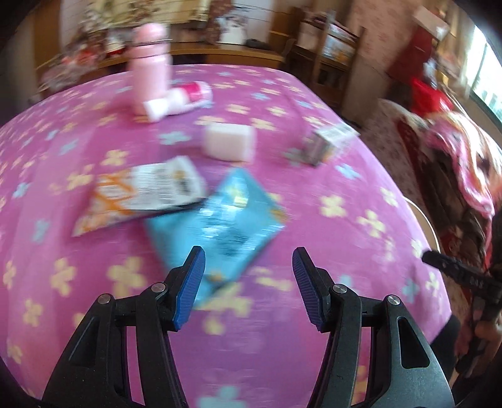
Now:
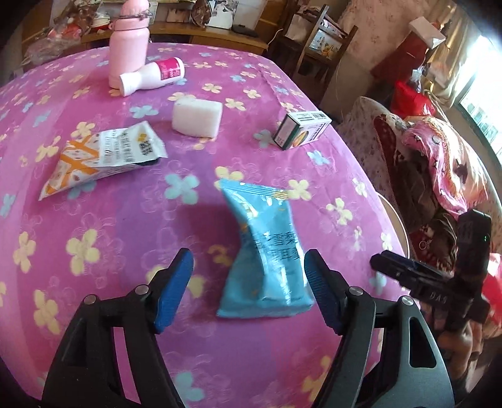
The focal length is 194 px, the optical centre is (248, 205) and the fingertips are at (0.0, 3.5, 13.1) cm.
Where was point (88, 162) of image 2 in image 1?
[124, 203]
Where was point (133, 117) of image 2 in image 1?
[164, 144]
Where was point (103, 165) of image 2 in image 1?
[142, 207]
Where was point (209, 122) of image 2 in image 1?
[241, 147]
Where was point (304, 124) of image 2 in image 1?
[332, 140]
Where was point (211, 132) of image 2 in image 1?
[243, 156]
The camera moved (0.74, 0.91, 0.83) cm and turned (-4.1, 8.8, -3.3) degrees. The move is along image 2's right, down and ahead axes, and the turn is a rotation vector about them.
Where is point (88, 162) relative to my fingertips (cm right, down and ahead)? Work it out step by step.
Match in image 1: (124, 203)
Lens distortion: too large to triangulate
Estimated depth ≈ 12.3 cm
Right of the camera ≈ -14.1 cm
Down from the camera ≈ -3.7 cm
Offset = (right, down, depth) − fingertips = (-14.1, -3.7, 12.3) − (0.0, 3.5, 13.1) = (-14.1, -7.2, -0.8) cm
Is that point where the fingertips would close? no
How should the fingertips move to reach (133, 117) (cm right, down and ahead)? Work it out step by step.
Match in image 1: (164, 144)
Lens distortion: too large to triangulate
Estimated depth ≈ 20.9 cm
Right of the camera ≈ -15.6 cm
Down from the camera ≈ -11.9 cm
Offset = (right, down, depth) − fingertips = (-15.6, -11.9, 20.9) − (0.0, 3.5, 13.1) = (-15.6, -15.4, 7.8) cm
Is that point where the fingertips would close? no
